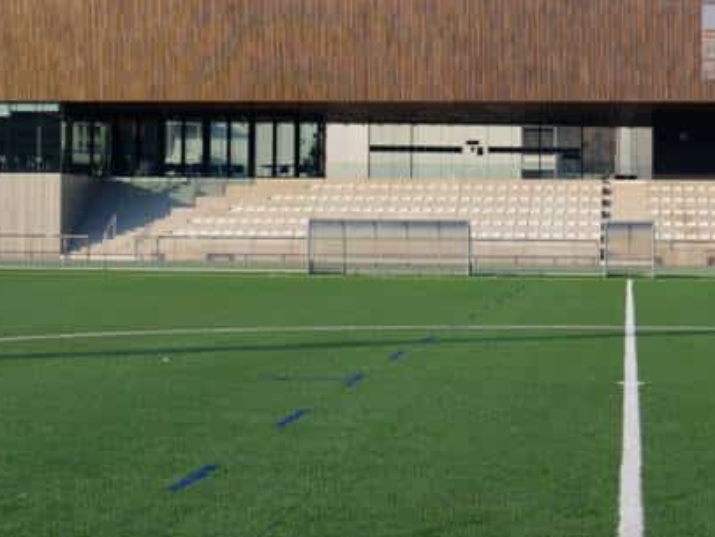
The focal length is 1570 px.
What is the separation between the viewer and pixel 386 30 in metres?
61.3

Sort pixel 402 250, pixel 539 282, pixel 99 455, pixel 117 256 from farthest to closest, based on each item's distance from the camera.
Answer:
1. pixel 117 256
2. pixel 402 250
3. pixel 539 282
4. pixel 99 455

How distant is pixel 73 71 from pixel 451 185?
1553 cm

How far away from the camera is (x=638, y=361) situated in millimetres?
18482

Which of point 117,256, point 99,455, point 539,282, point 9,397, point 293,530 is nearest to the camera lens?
point 293,530

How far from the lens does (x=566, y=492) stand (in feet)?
32.1

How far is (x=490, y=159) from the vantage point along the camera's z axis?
214 feet

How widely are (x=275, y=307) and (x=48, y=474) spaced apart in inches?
763

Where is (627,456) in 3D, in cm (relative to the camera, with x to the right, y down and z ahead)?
(193, 135, 1120)

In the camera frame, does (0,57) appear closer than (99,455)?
No

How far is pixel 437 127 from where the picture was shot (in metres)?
65.8

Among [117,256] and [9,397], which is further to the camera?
[117,256]

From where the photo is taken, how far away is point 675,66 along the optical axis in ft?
196

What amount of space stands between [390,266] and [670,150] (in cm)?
2215

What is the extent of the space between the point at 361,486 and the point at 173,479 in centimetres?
127

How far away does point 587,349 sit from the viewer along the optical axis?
66.3ft

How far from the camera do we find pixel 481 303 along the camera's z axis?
1221 inches

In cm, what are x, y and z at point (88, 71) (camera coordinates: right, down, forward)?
(-1039, -771, 6264)

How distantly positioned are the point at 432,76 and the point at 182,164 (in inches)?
471

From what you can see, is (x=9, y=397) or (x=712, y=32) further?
(x=712, y=32)

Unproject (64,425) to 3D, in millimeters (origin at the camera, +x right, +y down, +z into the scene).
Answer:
(-2359, 1265, 13218)

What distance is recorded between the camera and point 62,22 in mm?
62795

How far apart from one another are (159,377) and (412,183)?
48.1 metres
